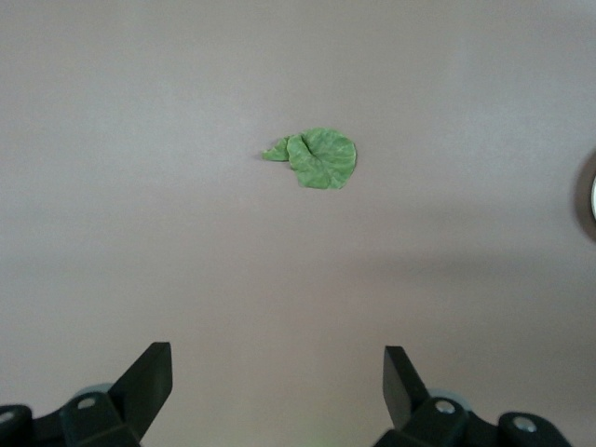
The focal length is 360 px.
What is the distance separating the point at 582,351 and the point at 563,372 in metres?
0.05

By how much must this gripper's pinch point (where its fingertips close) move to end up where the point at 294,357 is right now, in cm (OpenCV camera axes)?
(-0.1, 17.3, 49.0)

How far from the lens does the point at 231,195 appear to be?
0.61 m

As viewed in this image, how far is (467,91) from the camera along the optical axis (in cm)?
57.1

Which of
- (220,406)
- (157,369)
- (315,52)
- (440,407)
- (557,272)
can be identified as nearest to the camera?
(440,407)

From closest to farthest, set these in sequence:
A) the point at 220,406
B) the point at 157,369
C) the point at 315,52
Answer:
the point at 157,369, the point at 315,52, the point at 220,406

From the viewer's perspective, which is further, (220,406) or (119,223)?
(220,406)

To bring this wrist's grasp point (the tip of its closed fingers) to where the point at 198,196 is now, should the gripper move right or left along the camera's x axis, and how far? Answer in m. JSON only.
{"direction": "left", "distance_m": 0.164}

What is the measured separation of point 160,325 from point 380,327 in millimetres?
397

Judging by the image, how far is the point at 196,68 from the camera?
1.910ft

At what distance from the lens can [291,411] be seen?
2.205 ft

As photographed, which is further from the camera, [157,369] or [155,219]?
[155,219]

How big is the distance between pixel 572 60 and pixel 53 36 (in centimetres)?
82.7

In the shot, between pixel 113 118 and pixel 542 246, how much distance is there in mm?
754

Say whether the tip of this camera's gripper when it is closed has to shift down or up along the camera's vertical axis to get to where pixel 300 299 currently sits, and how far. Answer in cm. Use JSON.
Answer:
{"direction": "down", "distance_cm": 6.4}

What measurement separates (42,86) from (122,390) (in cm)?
67.4

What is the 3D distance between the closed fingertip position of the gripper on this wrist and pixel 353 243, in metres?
0.47

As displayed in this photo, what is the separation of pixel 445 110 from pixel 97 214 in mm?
614

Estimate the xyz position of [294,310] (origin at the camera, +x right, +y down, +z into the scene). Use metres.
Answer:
(-0.011, 0.147, 0.641)

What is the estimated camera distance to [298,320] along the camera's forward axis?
2.112ft

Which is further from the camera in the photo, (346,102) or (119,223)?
(119,223)

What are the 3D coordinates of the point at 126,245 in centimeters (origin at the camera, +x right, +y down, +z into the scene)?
(-30.9, 3.1, 63.5)

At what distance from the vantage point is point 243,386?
2.193 ft

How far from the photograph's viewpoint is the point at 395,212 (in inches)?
23.87

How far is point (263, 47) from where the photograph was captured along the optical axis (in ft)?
1.88

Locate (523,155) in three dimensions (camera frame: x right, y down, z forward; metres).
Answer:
(0.363, -0.117, 0.583)

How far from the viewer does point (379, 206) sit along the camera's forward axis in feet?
1.99
